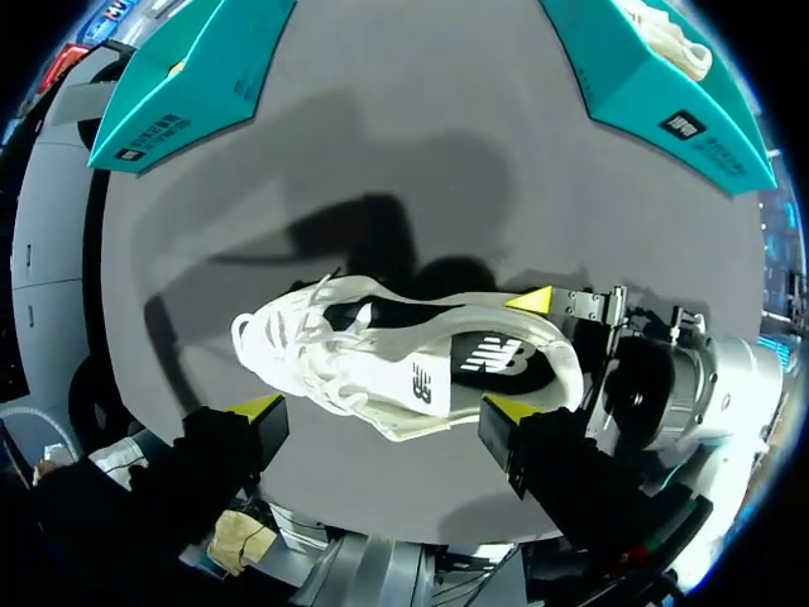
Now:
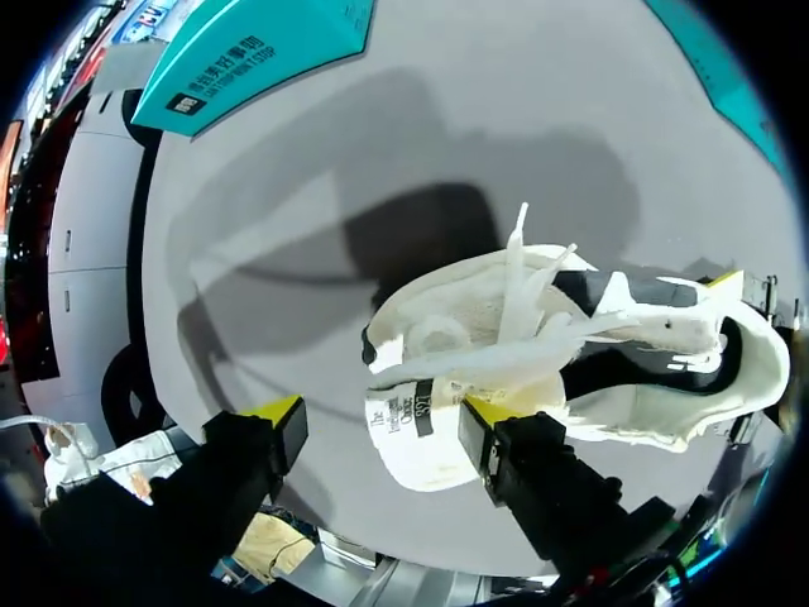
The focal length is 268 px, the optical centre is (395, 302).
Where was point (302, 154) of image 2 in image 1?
[211, 208]
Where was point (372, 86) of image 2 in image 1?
[254, 151]
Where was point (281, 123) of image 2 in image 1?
[198, 178]
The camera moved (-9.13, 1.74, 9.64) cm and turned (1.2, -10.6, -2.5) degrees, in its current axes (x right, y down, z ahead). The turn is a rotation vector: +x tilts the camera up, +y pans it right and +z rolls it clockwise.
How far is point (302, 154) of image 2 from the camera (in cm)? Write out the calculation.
In image 1: (211, 208)
Lens distortion: too large to triangulate
Depth by eye ~ 22.2 cm
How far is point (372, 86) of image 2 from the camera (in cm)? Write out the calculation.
In image 1: (254, 151)
Lens distortion: too large to triangulate
Depth by eye ~ 18.8 cm
